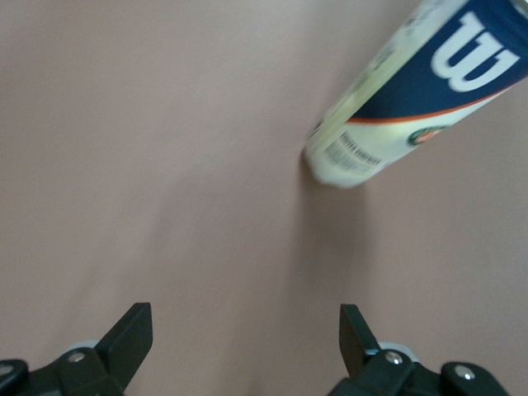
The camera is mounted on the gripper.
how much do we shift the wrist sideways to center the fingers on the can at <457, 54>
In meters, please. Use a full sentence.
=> To line the gripper up with the can at <457, 54>, it needs to move 0.108 m right.
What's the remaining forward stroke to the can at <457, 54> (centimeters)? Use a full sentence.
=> Along the tool axis, the can at <457, 54> sits beyond the tool tip by 1.0 cm.
